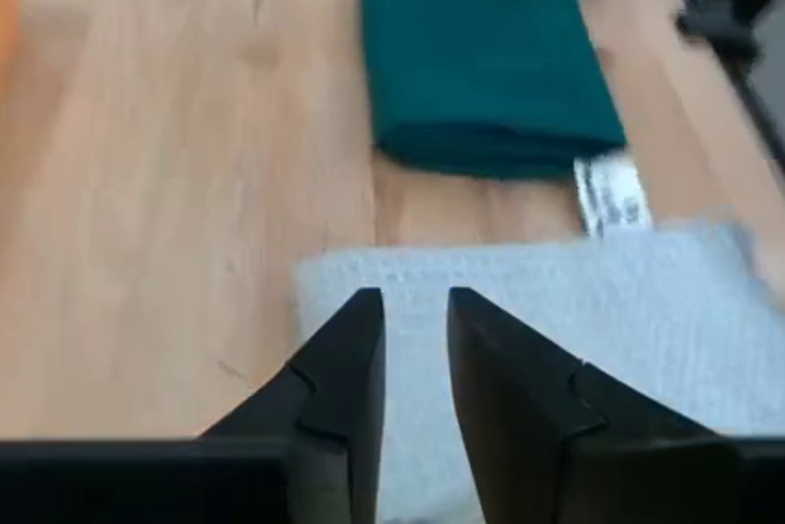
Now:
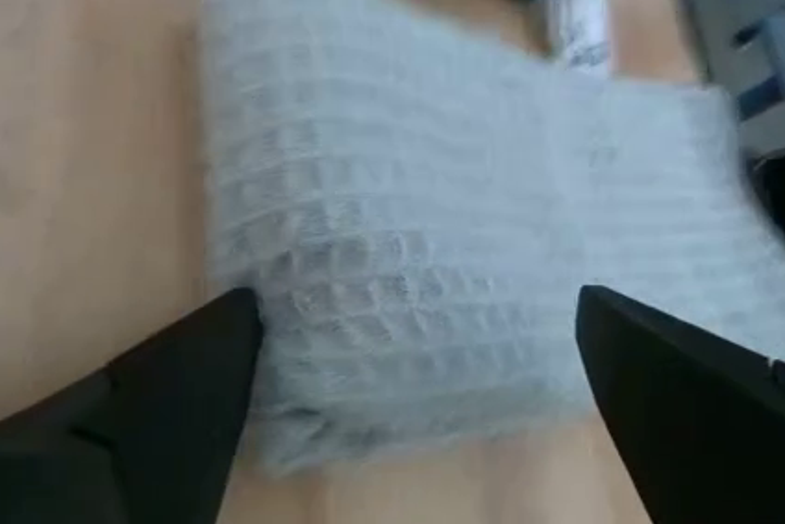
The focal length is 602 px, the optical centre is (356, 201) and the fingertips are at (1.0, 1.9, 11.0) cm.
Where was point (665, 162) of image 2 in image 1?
[676, 288]
